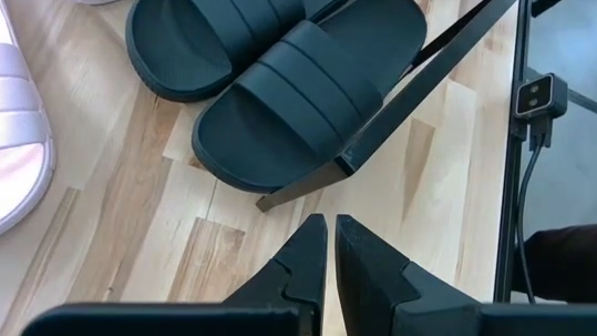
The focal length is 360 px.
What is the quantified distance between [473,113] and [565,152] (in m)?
1.63

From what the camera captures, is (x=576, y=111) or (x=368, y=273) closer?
(x=368, y=273)

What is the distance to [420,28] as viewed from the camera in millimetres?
320

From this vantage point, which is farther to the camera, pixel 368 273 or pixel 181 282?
pixel 181 282

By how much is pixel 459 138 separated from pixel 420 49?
133 mm

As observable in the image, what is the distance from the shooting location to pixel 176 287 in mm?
286

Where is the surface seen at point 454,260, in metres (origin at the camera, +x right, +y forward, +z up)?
(0.162, 0.368, -0.095)

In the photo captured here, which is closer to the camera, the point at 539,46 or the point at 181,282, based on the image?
the point at 181,282

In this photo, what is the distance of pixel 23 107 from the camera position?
24.3cm

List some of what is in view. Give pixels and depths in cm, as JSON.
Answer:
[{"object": "black slides", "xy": [280, 73], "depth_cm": 24.8}]

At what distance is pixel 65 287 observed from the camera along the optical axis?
27.1cm

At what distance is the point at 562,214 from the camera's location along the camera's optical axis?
1558 millimetres

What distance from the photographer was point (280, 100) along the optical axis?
0.809 feet

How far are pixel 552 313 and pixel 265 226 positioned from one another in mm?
291

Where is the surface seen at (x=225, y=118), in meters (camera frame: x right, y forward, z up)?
(-0.052, 0.259, 0.036)

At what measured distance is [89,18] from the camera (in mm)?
313

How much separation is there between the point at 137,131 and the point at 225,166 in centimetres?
10.2

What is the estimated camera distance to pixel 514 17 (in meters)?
0.49
